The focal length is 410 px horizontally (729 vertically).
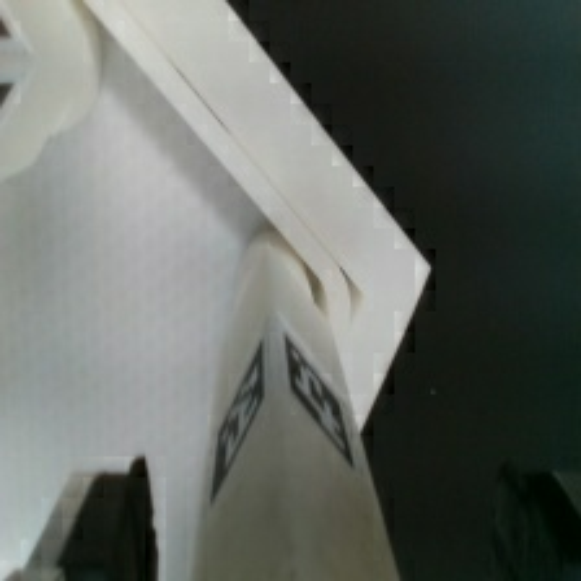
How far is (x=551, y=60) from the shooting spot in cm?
18.6

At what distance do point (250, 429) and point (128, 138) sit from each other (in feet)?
0.365

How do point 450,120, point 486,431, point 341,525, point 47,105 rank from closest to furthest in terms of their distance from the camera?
point 341,525 → point 47,105 → point 450,120 → point 486,431

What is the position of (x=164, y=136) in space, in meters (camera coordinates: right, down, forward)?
(-0.055, -0.035, 0.172)

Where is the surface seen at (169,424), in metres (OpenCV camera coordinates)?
(-0.059, 0.037, 0.194)

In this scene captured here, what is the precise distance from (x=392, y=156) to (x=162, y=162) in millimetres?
101

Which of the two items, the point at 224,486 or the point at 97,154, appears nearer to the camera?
the point at 224,486

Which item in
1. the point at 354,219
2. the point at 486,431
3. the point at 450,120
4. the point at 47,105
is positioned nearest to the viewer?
the point at 47,105

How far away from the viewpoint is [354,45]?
176mm

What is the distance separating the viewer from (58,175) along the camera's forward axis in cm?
17.0

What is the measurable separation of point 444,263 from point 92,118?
6.31 inches

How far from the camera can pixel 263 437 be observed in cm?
8.5

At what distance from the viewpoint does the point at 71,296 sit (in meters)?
0.179

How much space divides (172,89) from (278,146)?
1.55 inches

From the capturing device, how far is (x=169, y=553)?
205mm

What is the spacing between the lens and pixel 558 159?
19.4cm

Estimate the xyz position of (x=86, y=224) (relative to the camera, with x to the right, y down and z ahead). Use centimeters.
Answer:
(-8.8, -1.5, 17.5)

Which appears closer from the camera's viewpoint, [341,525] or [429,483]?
[341,525]

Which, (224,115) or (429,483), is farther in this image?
(429,483)

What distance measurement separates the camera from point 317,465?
83mm

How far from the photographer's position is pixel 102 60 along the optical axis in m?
0.164

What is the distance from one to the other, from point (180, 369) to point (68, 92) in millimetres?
81

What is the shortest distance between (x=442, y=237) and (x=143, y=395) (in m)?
0.145
